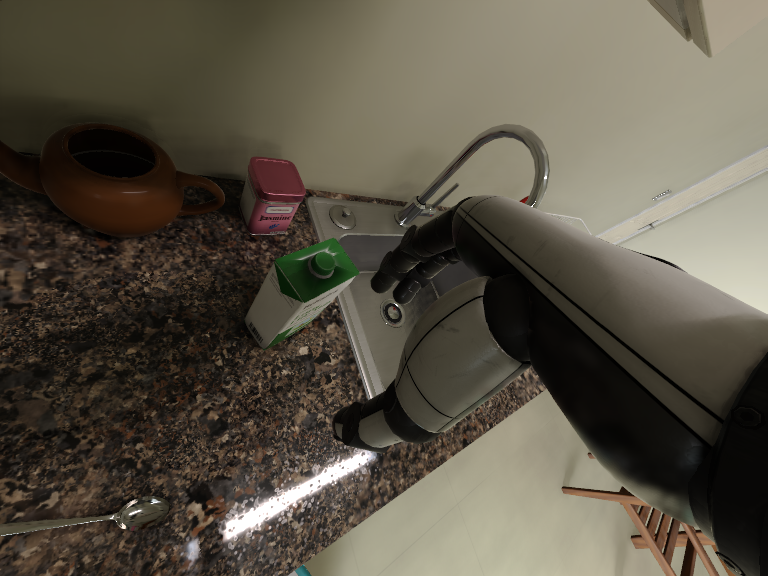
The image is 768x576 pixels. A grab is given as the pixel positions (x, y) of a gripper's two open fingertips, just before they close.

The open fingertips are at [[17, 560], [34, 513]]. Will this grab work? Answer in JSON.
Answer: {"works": false, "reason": "slips"}

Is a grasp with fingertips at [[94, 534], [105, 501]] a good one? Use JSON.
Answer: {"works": true}

